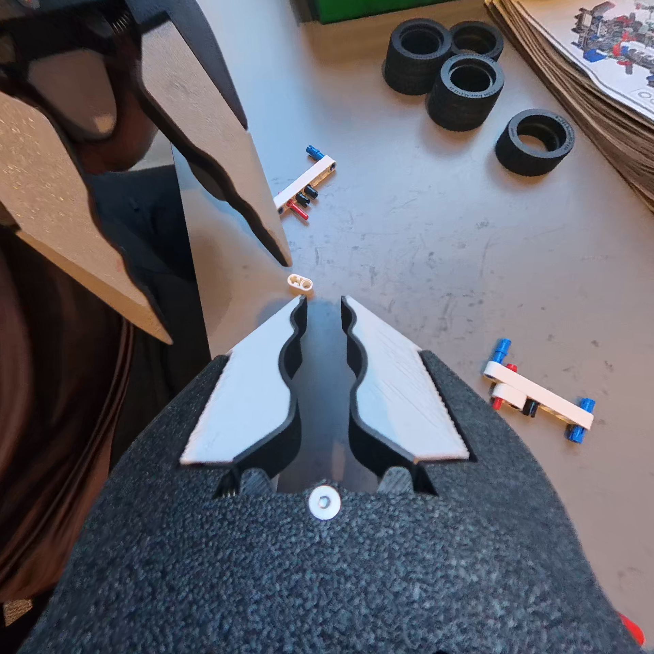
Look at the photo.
- Please report the distance between the lens and the green box at x=354, y=9. Reply in plain English.
- Roughly 22.2 centimetres from the viewpoint.
- What depth does the camera see the point at x=362, y=368 at? Reply in plain English.
- 9.7 centimetres from the camera.
- Distance from camera: which is greater, the point at x=86, y=2 or the open instruction book at x=601, y=53? Reply in plain English.
- It would be the open instruction book at x=601, y=53.
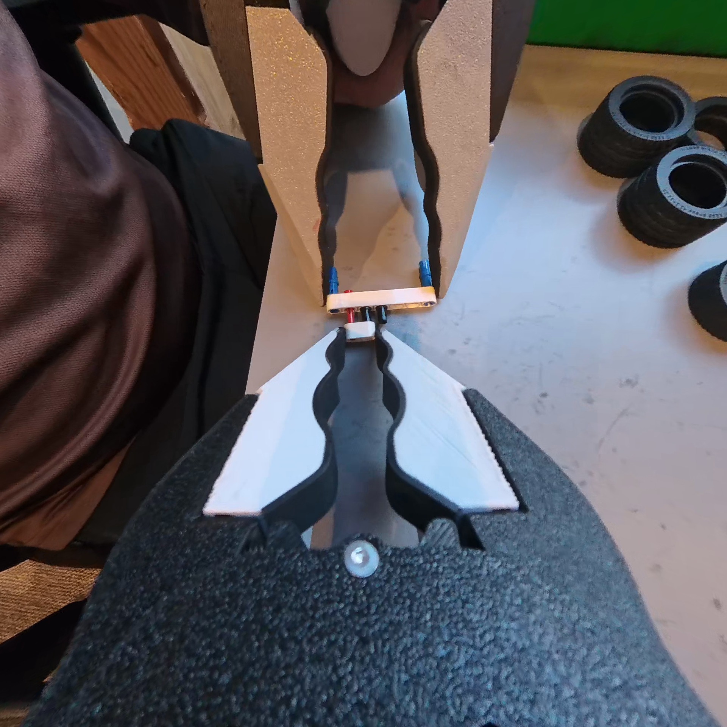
- Please report the distance between the lens and the long beam at x=380, y=300. Reply in plain English.
- Roughly 15.1 centimetres from the viewpoint.
- What depth does the camera see the short white beam at x=359, y=329 at? Reply in plain English.
- 14.7 centimetres from the camera.
- Distance from camera: which is greater, the point at x=590, y=532 or the point at x=712, y=357? Reply in plain English.
- It would be the point at x=712, y=357.
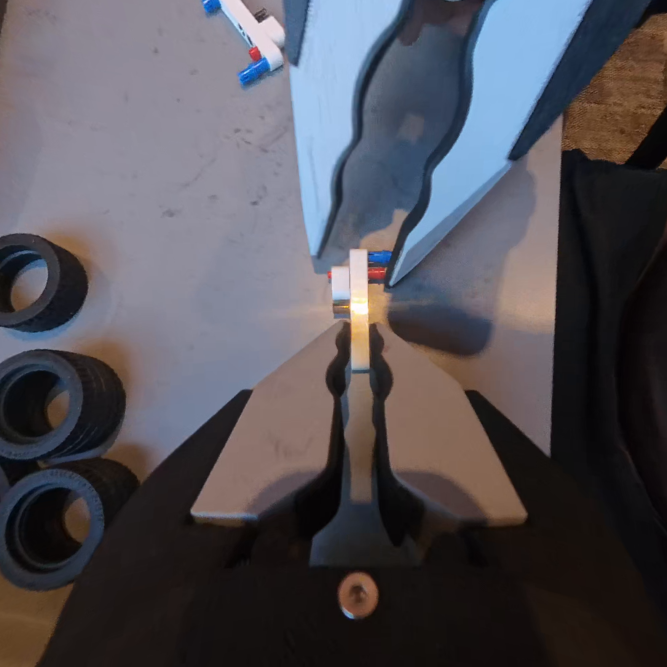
- Please report the distance between the lens and the white lego beam at x=359, y=304. Reply in plain English.
- Roughly 14.9 centimetres from the viewpoint.
- What depth does the camera see the point at x=534, y=84 at? Reply in plain English.
- 10.0 centimetres from the camera.
- Distance from camera: which is greater, the point at x=282, y=380 or the point at x=455, y=431? Reply in plain English.
- It would be the point at x=282, y=380.
